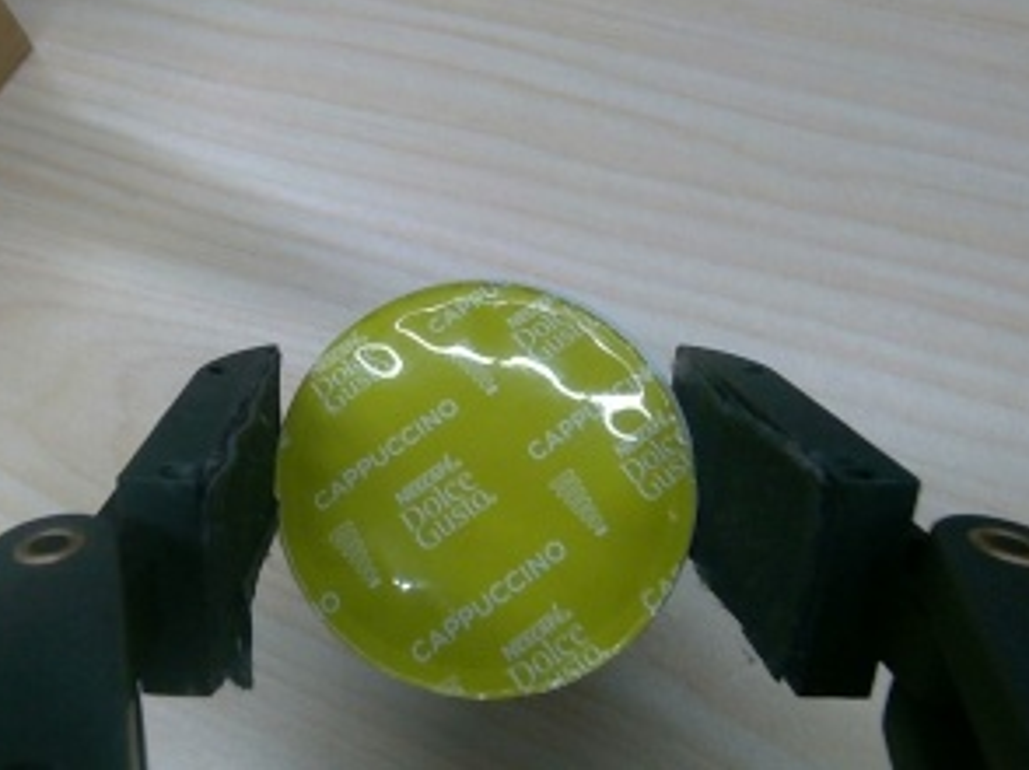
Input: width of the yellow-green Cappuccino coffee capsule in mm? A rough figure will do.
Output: 46
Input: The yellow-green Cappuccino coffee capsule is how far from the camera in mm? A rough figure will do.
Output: 81
